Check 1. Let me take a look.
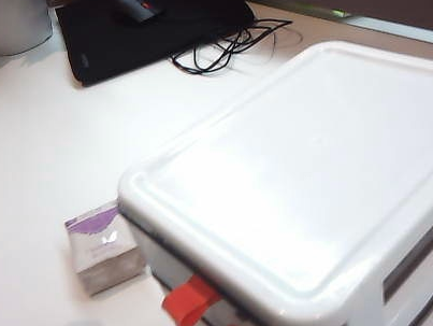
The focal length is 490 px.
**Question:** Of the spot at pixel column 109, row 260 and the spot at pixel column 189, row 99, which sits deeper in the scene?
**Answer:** the spot at pixel column 189, row 99

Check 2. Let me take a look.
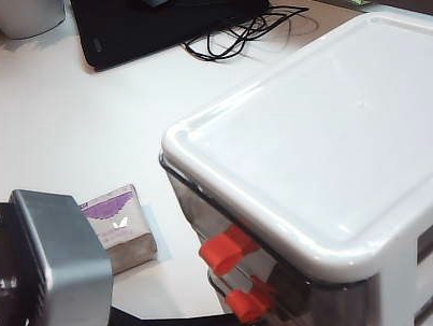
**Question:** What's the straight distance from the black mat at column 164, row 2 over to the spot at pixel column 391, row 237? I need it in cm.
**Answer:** roughly 68.1 centimetres

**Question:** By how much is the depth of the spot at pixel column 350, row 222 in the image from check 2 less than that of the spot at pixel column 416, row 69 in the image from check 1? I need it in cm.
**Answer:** 8.0 centimetres

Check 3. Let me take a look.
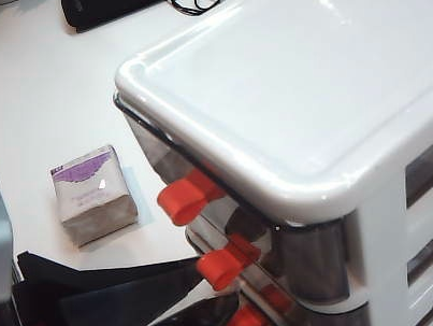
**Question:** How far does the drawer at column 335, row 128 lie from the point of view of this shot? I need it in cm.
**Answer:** roughly 15.2 centimetres

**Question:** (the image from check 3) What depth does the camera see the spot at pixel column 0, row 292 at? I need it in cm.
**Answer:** roughly 14.5 centimetres

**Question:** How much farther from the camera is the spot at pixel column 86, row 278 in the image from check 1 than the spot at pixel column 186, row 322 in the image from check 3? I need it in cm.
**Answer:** 18.0 centimetres

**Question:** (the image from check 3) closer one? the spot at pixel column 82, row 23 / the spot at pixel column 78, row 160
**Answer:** the spot at pixel column 78, row 160

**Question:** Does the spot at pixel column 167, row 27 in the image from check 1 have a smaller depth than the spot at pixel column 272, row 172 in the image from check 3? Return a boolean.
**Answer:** false

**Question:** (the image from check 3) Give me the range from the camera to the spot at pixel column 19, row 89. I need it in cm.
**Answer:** roughly 59.4 centimetres

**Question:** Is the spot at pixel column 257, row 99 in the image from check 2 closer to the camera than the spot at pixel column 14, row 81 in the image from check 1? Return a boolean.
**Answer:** true

